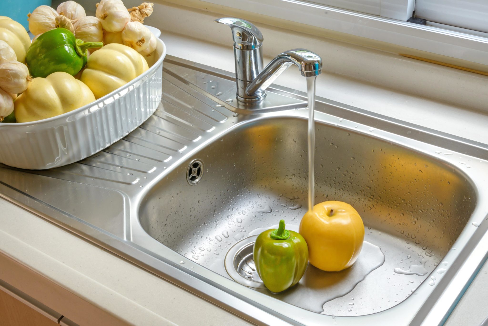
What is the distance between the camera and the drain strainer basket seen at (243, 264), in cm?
Approx. 92.2 cm
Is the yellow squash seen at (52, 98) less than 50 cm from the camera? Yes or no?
No
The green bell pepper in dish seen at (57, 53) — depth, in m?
Approx. 0.848 m
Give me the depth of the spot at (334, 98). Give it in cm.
Approx. 100.9 cm
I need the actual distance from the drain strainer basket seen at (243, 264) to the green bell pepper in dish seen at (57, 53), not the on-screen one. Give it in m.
Approx. 0.353 m
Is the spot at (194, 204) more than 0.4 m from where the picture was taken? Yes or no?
Yes
